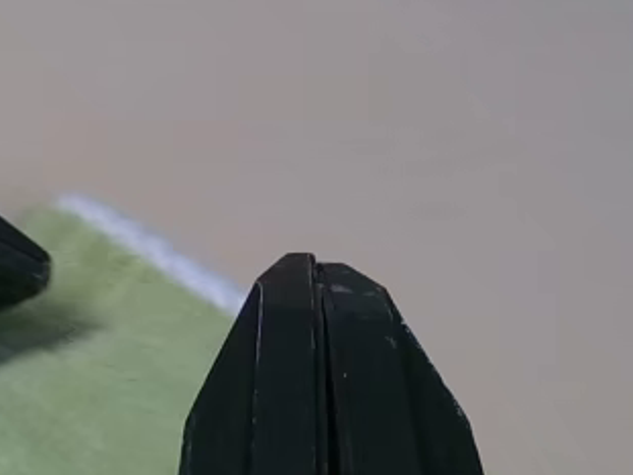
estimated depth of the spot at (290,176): 0.31 m
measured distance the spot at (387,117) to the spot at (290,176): 0.06 m
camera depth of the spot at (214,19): 0.44 m
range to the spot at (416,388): 0.09 m
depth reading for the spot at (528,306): 0.26 m
